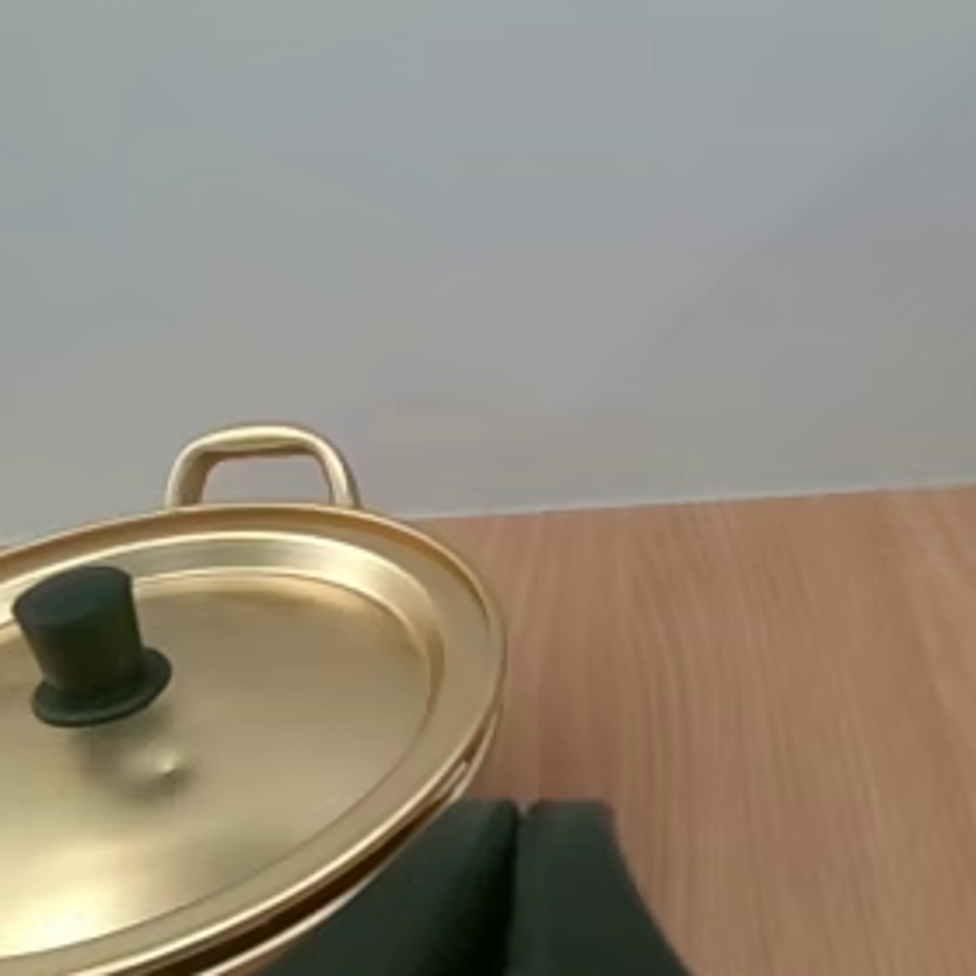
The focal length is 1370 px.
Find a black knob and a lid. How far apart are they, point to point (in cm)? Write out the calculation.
Black knob: pixel (103, 673), depth ≈ 27.0 cm
Lid: pixel (110, 753), depth ≈ 26.1 cm
Gap in the image plane ≈ 1.5 cm
Depth gap = 27.0 - 26.1 = 0.9 cm
Distance = sqrt(gap in the image plane^2 + depth gap^2) = sqrt(1.5^2 + 0.9^2) = 1.7 cm
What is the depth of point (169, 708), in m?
0.27
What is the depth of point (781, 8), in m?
0.42
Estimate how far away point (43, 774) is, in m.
0.26
